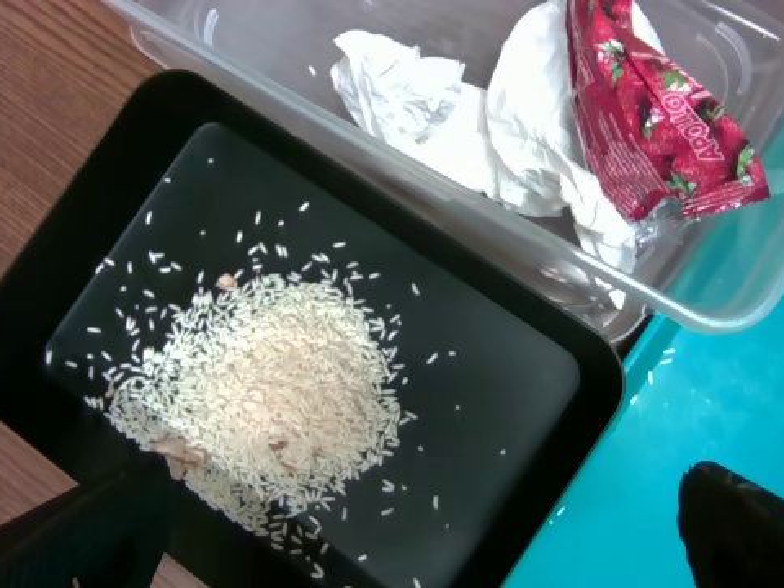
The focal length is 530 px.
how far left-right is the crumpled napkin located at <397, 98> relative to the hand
1.3 centimetres left.
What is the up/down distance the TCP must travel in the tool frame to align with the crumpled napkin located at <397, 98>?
4.9 centimetres up.
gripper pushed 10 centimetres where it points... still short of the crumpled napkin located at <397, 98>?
Yes.
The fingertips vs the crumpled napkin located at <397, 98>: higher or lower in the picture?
Lower.
